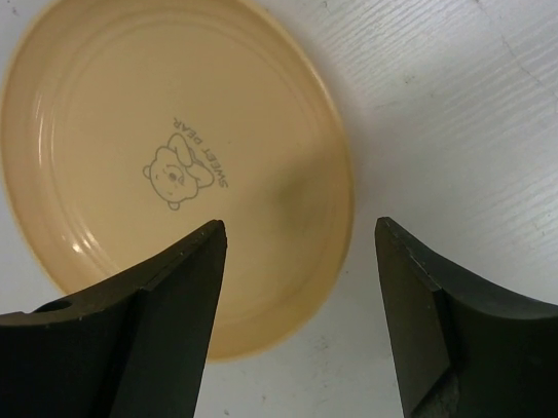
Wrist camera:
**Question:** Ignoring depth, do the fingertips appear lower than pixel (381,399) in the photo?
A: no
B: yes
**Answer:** A

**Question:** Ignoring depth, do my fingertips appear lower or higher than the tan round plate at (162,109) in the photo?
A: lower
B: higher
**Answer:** A

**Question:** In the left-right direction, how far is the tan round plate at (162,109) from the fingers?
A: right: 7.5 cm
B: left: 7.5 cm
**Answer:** B

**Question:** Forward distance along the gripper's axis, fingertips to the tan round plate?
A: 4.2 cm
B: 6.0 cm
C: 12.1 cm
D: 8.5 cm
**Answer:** D

